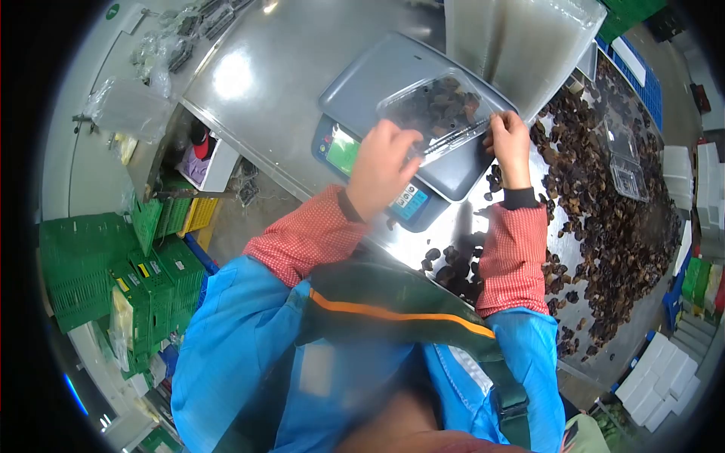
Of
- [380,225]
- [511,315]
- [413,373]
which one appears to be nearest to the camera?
[413,373]

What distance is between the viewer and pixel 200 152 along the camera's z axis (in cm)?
85.5

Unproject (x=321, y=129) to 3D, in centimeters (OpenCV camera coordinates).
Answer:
(-14.0, -20.2, 44.8)

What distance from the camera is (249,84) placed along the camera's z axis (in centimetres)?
51.0

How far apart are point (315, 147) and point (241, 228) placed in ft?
3.807

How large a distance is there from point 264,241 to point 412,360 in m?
0.244

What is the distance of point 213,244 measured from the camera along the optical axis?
1.310 meters

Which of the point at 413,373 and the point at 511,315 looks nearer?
the point at 413,373

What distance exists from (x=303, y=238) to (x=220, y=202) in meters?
1.455

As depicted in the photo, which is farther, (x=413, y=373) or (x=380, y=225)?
(x=380, y=225)

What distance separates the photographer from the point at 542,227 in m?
0.283

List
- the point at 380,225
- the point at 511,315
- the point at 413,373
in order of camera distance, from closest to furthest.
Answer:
1. the point at 413,373
2. the point at 511,315
3. the point at 380,225

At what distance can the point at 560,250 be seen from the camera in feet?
1.621

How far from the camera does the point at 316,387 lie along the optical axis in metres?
0.133

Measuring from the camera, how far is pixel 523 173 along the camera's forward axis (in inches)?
11.46

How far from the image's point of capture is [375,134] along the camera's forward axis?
11.94 inches

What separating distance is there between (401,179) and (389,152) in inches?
1.75

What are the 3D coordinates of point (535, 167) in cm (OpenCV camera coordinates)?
(37.6, -14.7, 49.4)

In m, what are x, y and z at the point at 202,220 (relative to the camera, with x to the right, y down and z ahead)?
(-1.258, -0.030, 1.200)

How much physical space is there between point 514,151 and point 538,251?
15.0 centimetres

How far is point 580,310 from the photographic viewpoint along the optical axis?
1.611ft

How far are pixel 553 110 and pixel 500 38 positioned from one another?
308 millimetres
